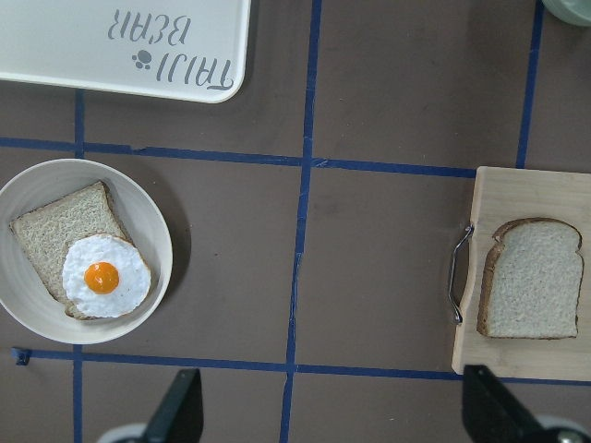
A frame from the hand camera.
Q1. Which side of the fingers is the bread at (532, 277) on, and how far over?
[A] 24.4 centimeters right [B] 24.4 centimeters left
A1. A

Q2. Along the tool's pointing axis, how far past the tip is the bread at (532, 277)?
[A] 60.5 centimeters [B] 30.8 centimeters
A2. B

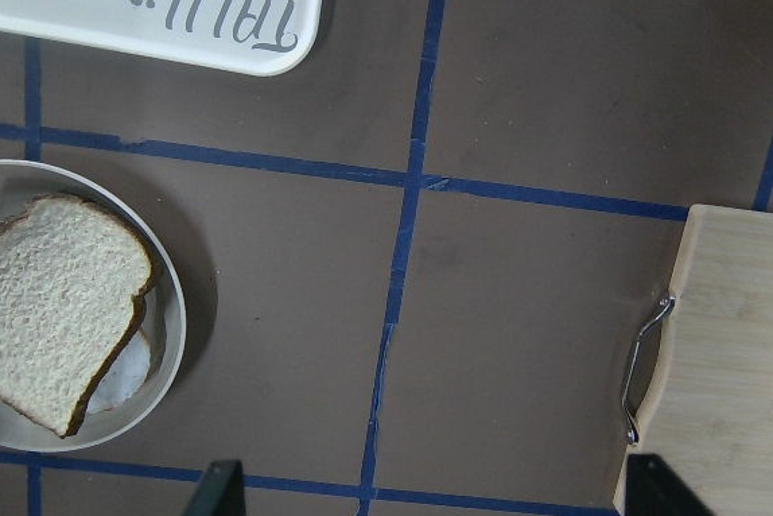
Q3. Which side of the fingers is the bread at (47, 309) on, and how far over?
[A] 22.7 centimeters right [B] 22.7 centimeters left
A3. B

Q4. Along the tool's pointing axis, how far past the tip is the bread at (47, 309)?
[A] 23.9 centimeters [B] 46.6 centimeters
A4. A

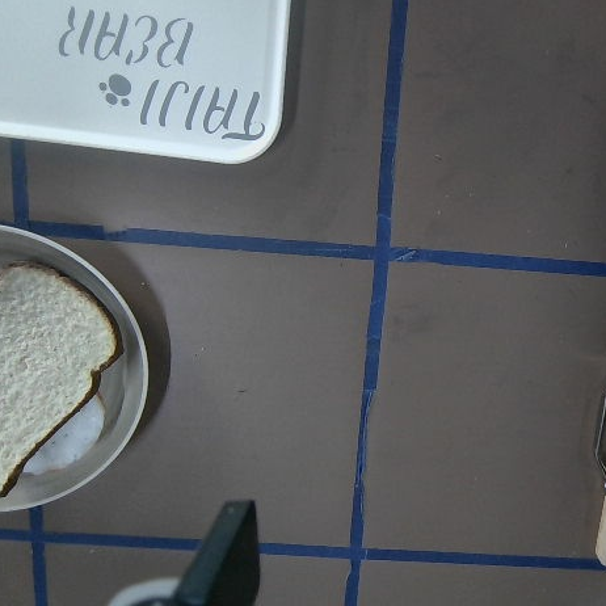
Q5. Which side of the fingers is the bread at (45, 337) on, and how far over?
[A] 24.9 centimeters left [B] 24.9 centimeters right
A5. A

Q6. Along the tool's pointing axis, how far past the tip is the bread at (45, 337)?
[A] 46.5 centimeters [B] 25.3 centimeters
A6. B

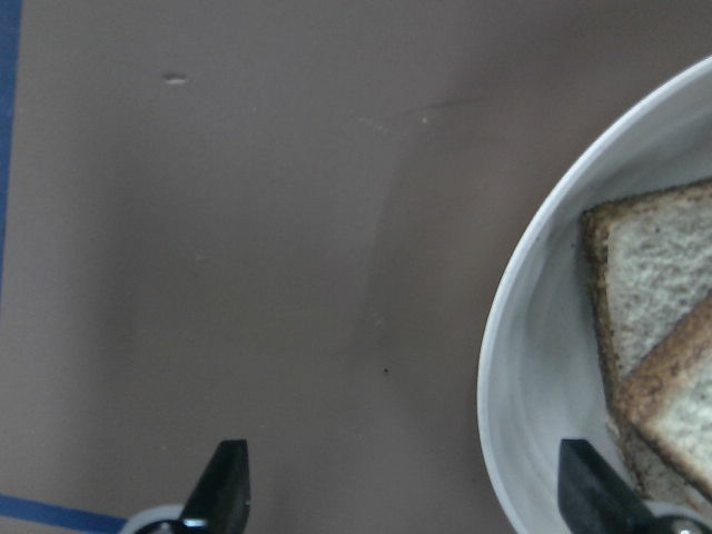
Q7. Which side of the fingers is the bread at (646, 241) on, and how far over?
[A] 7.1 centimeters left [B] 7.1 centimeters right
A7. B

